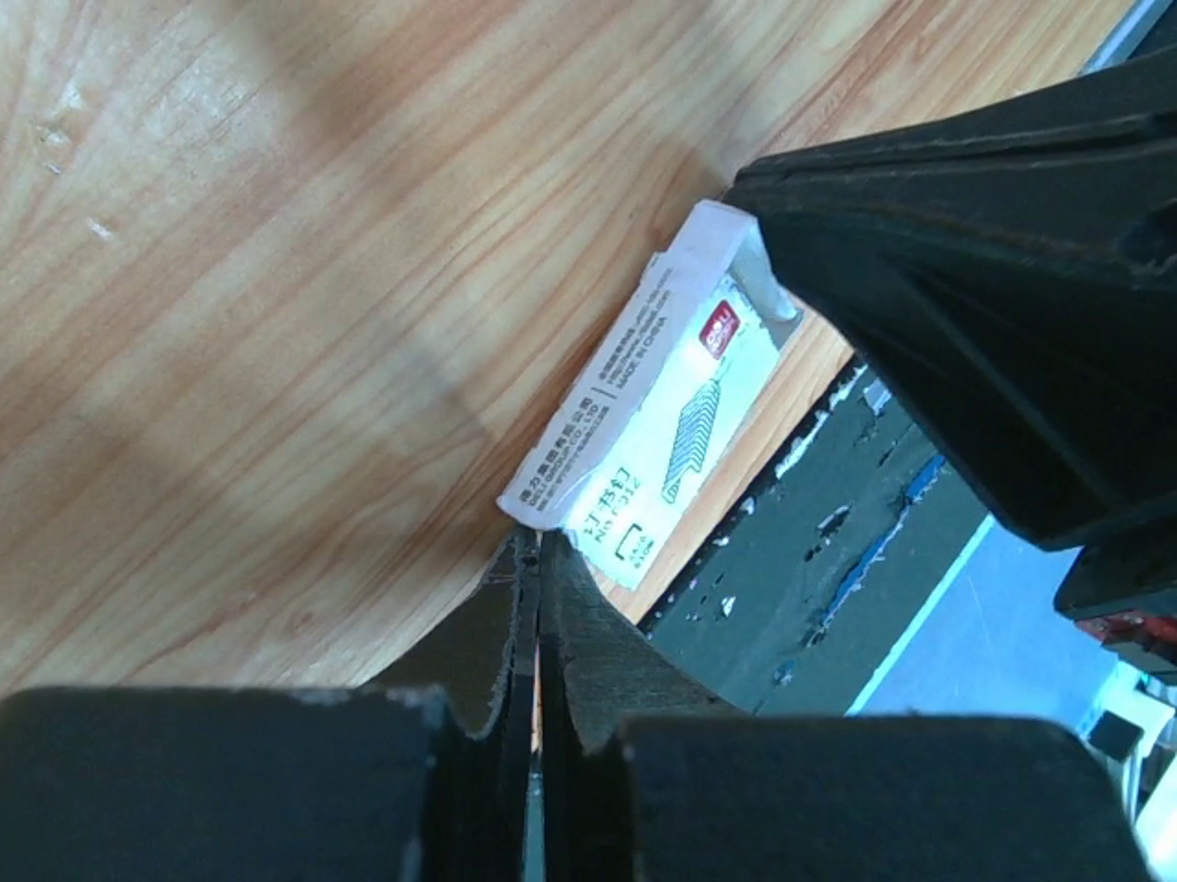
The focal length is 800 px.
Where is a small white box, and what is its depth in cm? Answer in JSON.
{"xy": [635, 440], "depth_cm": 13.5}
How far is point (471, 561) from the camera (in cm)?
14.7
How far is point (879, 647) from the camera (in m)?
0.265
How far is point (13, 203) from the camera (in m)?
0.087
